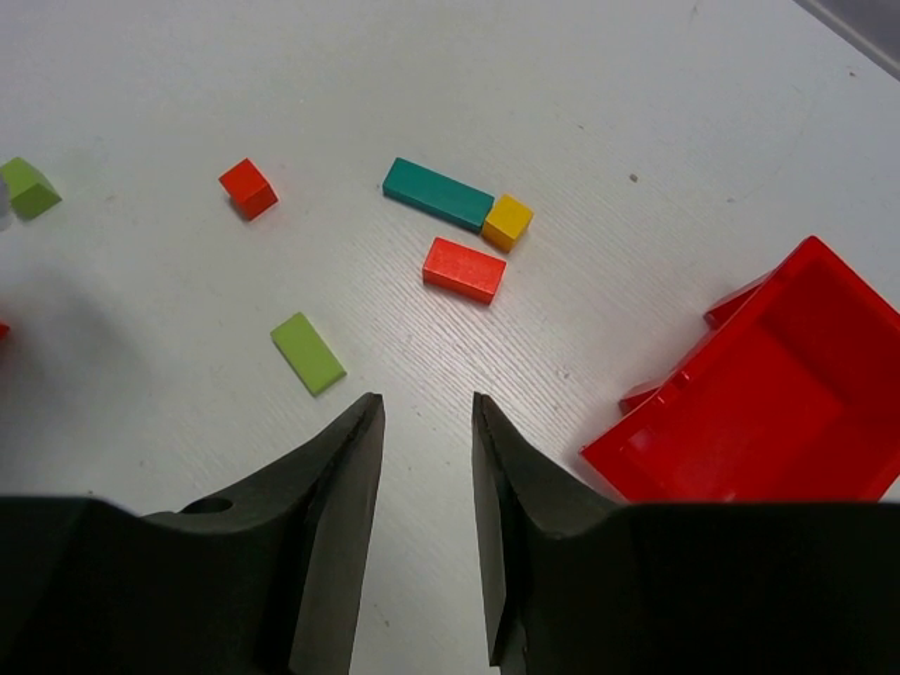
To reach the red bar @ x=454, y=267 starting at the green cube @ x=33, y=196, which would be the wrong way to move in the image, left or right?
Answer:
left
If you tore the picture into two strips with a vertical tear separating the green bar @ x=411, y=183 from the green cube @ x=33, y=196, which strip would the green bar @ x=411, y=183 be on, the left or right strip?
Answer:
right
